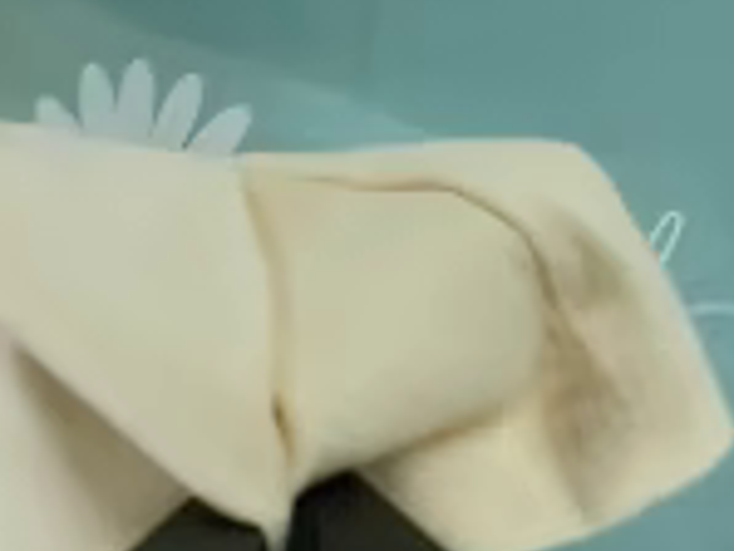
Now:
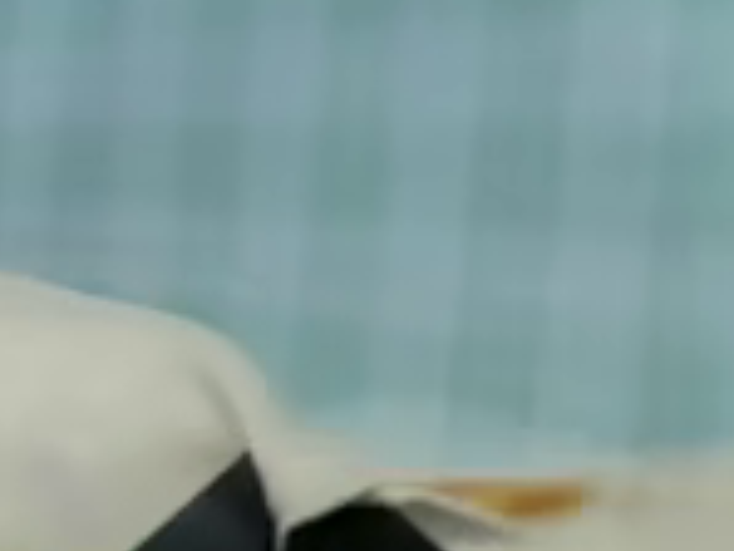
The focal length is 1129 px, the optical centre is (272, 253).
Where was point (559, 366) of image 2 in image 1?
out of view
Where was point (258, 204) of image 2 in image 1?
out of view
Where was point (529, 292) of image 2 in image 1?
out of view
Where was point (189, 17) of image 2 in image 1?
out of view
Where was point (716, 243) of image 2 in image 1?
out of view
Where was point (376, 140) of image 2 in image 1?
out of view
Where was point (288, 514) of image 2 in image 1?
moved
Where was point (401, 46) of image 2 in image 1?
out of view
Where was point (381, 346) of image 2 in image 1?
out of view
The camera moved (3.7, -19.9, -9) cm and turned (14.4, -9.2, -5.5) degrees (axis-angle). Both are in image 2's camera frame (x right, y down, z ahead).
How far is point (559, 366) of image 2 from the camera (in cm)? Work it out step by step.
In image 1: out of view, so can't triangulate
Estimated depth ~ 46.2 cm
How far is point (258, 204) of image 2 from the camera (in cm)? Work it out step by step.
In image 1: out of view, so can't triangulate
Estimated depth ~ 53.6 cm
